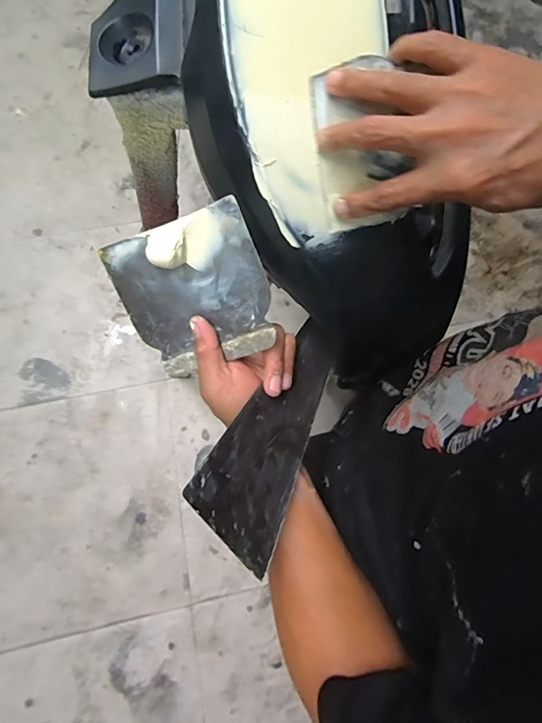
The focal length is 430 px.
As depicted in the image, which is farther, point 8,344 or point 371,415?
point 8,344

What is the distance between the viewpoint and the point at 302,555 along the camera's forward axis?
35.7cm

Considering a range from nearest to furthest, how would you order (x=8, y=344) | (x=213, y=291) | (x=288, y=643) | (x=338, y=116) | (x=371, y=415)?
1. (x=338, y=116)
2. (x=213, y=291)
3. (x=288, y=643)
4. (x=371, y=415)
5. (x=8, y=344)

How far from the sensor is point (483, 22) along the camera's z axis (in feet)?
6.363

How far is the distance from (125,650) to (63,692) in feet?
0.505

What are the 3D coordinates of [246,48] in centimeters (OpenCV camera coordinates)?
(-1.6, -20.3, 24.7)

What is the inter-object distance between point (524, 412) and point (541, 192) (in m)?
0.117

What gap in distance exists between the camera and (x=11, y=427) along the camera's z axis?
1303 mm

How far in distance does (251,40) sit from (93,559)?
1341mm

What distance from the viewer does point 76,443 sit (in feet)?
4.320

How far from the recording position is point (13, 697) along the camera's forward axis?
45.64 inches

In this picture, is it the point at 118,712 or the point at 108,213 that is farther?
the point at 108,213

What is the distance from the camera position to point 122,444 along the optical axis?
1.327 metres

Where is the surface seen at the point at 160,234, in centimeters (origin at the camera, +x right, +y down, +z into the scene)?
(-8.2, -9.5, 30.3)

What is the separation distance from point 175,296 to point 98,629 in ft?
3.931

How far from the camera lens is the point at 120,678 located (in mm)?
1206

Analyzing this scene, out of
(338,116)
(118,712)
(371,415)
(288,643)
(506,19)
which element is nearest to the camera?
(338,116)

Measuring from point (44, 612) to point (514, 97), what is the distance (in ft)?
4.734

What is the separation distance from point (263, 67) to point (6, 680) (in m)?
1.445

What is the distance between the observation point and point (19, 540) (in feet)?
4.092

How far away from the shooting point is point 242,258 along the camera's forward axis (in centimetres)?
30.6

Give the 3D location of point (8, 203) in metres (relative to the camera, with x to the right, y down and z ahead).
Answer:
(-0.983, -0.598, 1.509)

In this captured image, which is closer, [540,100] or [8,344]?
[540,100]
